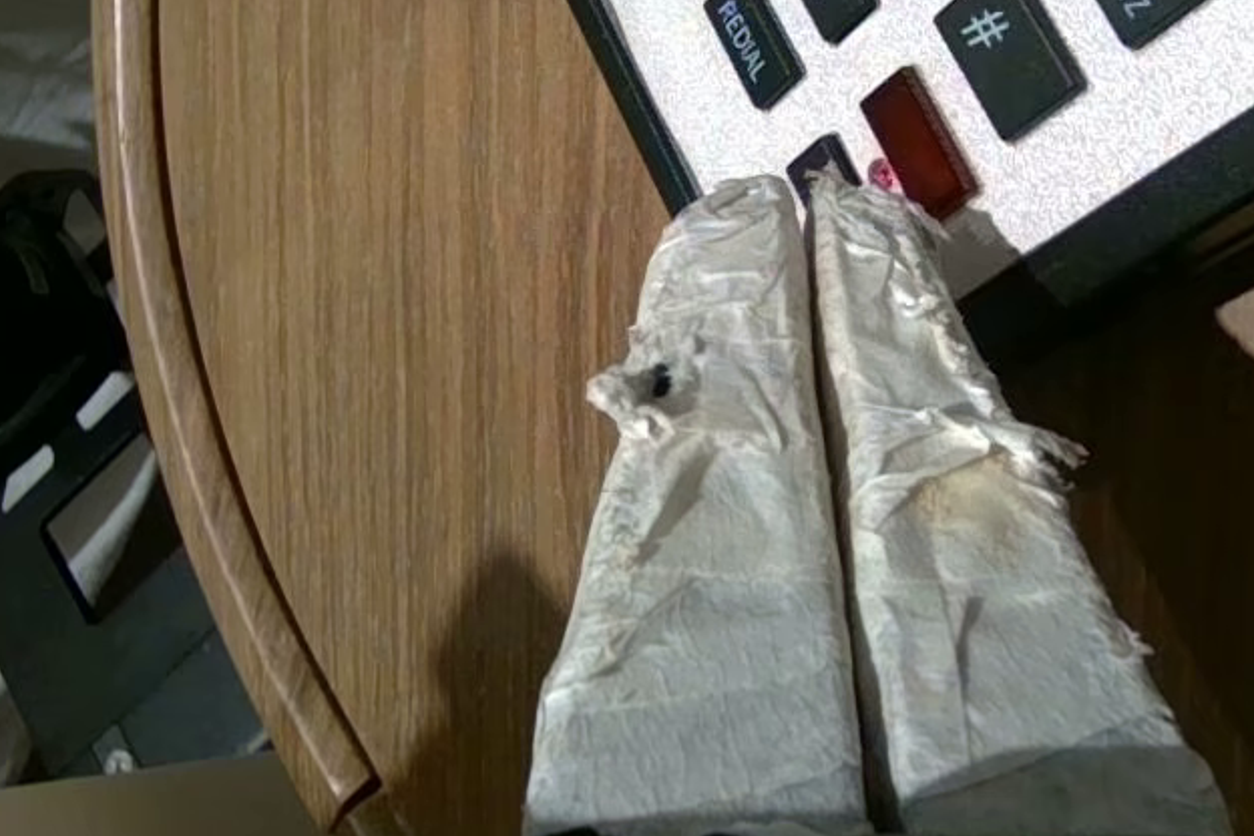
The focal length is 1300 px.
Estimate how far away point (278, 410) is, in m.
0.272
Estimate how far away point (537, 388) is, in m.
0.222
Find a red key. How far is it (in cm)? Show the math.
Position in the image: (917, 143)
Edges: (883, 82), (953, 211)
Span in pixels = √((953 - 883)² + (211 - 82)²) = 147 px
Actual span ≈ 1.5 cm
Distance from the camera = focal length × actual span / span in pixels = 1300 × 1.5 / 147 = 13.3 cm
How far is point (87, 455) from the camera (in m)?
0.534
